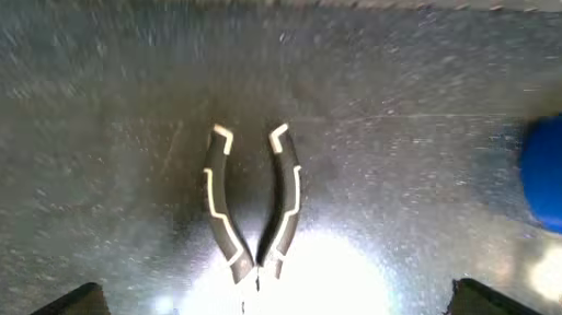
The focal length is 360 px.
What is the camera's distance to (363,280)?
0.753 ft

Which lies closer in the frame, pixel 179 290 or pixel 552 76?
pixel 179 290

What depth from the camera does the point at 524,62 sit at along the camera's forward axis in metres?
0.259

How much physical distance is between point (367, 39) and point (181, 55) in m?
0.121

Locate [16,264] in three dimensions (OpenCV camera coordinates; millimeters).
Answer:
(-152, 61, 195)

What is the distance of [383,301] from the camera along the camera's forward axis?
0.231m

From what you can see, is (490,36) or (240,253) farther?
(490,36)

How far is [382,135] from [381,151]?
0.011 metres

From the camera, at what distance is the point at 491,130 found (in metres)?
0.252

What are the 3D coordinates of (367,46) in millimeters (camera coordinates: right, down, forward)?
(57, -73, 239)

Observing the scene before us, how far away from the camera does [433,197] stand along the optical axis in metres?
0.241

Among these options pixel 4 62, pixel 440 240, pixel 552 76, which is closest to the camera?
pixel 4 62

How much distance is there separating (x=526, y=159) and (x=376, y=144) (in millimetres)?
111

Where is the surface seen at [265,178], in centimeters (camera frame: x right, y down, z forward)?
(-1.0, 1.4, 22.3)

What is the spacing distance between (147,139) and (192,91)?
4.0cm

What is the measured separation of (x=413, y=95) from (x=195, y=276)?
0.184 m

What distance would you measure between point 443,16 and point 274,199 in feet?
0.559

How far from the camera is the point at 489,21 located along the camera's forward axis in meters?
0.255

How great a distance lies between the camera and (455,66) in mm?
249

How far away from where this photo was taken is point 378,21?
0.241 m

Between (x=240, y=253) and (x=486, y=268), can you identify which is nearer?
(x=240, y=253)

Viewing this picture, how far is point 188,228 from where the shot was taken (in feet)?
0.698

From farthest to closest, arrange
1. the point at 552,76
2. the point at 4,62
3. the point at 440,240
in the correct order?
the point at 552,76, the point at 440,240, the point at 4,62
